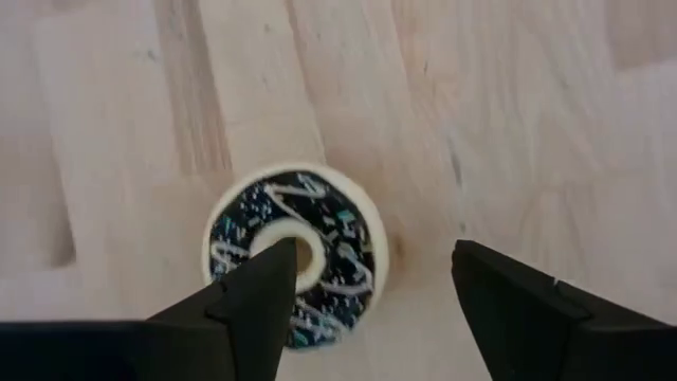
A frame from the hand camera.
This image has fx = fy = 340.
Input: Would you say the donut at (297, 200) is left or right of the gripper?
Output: left
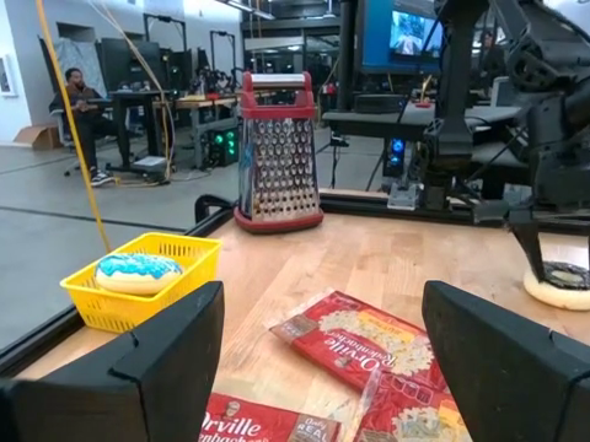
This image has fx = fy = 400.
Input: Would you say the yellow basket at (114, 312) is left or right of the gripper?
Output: left
